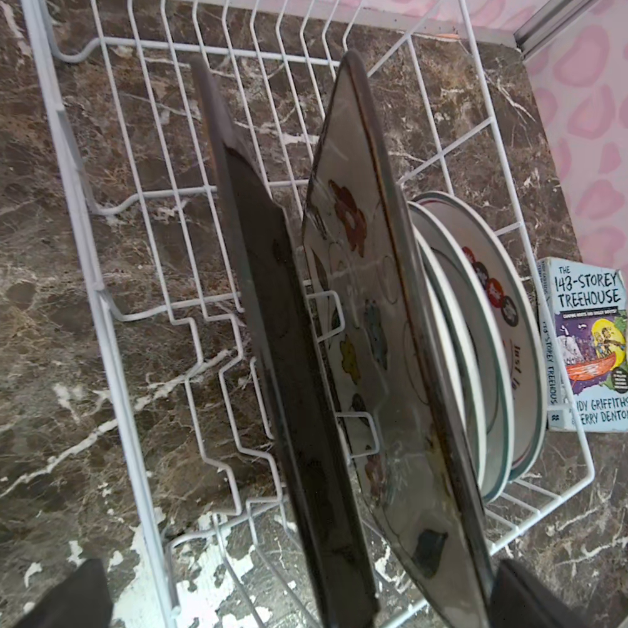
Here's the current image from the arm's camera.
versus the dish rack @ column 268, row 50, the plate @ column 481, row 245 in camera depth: closer
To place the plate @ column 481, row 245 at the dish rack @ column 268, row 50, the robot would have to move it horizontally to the left in the image.
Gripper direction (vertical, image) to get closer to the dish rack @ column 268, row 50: up.
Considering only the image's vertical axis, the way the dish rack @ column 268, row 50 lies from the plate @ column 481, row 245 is up.
